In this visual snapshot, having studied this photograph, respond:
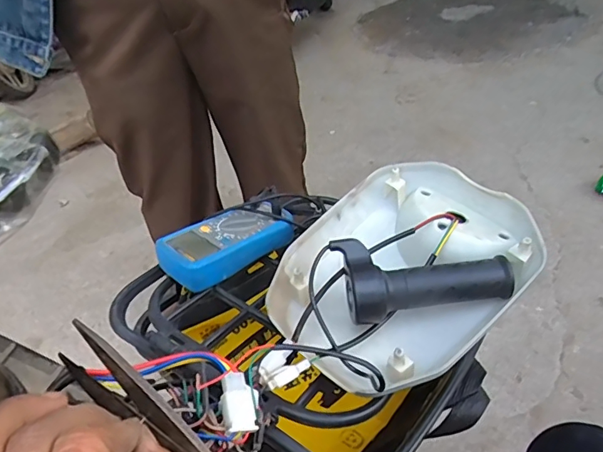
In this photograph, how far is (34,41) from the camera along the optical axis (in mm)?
638

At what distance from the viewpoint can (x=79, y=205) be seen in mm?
1719

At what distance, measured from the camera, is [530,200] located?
5.010ft

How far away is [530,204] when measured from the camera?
1519 mm

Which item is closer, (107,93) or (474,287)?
(474,287)

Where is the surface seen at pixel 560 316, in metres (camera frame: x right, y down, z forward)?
(0.611, 0.214, 1.104)

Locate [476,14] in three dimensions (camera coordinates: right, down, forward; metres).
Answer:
(0.923, -1.111, 2.483)

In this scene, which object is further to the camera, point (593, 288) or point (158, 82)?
point (593, 288)

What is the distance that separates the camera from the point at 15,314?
1.379 metres

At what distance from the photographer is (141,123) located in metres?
0.737

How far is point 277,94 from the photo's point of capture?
0.815m

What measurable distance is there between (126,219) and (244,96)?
3.293ft

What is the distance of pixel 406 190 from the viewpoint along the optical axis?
0.494m

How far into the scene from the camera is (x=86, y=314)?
1329mm

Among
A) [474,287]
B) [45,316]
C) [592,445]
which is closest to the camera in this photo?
[474,287]

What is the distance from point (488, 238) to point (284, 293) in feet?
0.614

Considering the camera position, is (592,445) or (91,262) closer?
(592,445)

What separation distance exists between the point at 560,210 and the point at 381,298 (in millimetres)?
1270

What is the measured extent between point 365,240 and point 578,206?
121.1 centimetres

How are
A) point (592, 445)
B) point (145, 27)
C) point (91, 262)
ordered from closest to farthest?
point (592, 445) → point (145, 27) → point (91, 262)

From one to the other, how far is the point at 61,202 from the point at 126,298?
1.440m

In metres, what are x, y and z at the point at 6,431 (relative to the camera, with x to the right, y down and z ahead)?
(-0.114, 0.079, 0.192)

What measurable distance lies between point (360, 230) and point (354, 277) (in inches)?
4.14
